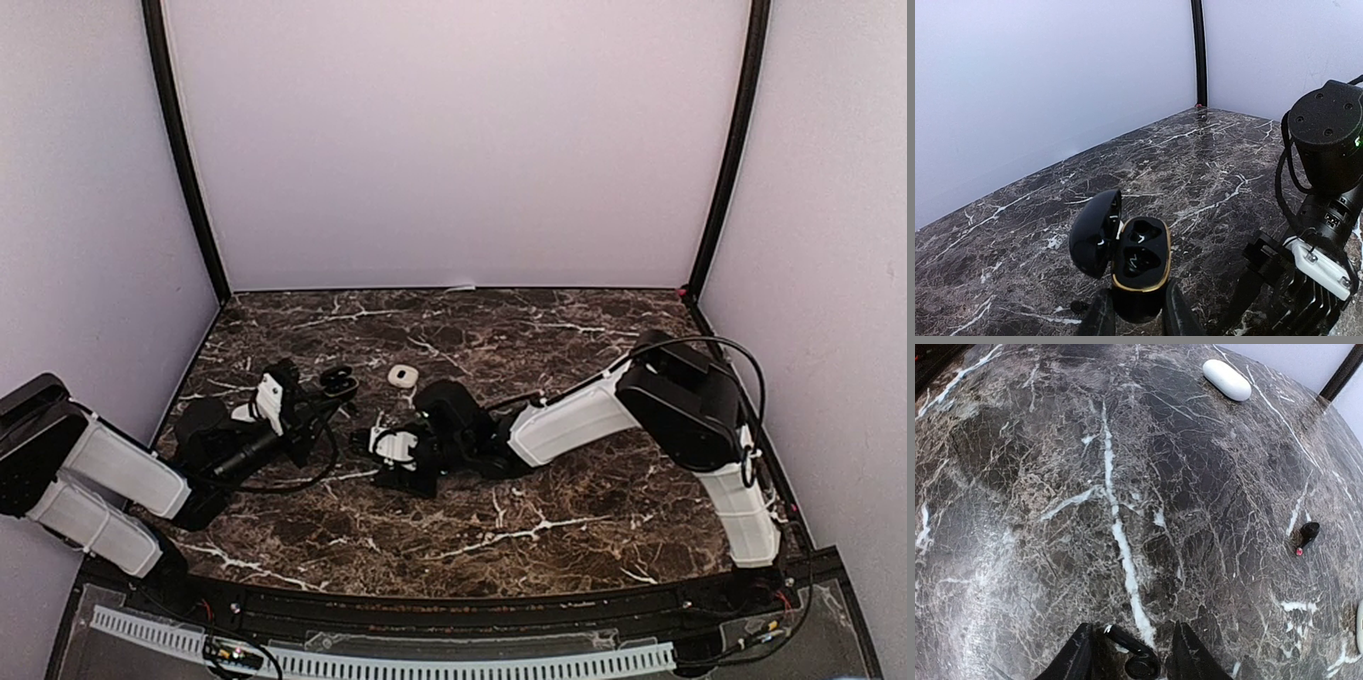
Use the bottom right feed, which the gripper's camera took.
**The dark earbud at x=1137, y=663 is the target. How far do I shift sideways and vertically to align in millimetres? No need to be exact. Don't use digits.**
Two millimetres right, then fifteen millimetres down.

